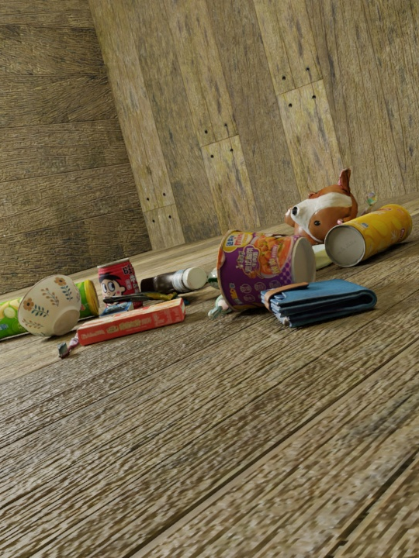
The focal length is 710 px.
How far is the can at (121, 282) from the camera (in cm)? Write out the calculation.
Edges: (98, 283), (135, 275)
True size ≈ 6.9 cm
Size in the image = √((135 - 98)² + (283 - 275)²) = 38 px
Depth = focal length × true size / size in the image = 710 × 6.9 / 38 = 128.9 cm
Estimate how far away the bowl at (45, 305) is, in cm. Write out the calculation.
Edges: (19, 306), (81, 306)
True size ≈ 10.4 cm
Size in the image = 81 - 19 = 62 px
Depth = focal length × true size / size in the image = 710 × 10.4 / 62 = 119.1 cm
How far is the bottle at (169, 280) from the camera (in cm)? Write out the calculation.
Edges: (140, 290), (207, 276)
True size ≈ 11.8 cm
Size in the image = √((207 - 140)² + (290 - 276)²) = 68 px
Depth = focal length × true size / size in the image = 710 × 11.8 / 68 = 123.2 cm
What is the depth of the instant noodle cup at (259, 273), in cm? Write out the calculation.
Edges: (216, 268), (315, 268)
True size ≈ 12.7 cm
Size in the image = 315 - 216 = 99 px
Depth = focal length × true size / size in the image = 710 × 12.7 / 99 = 91.1 cm
